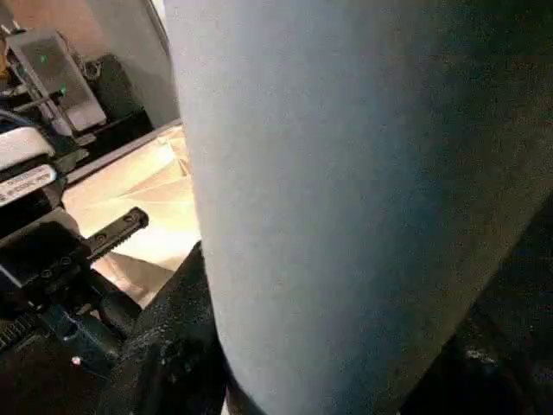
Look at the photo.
Looking at this photo, what's the depth of the small white label in cm? A rough figure will do. Leave out the unit. Answer 'null' if you can't see it.
19
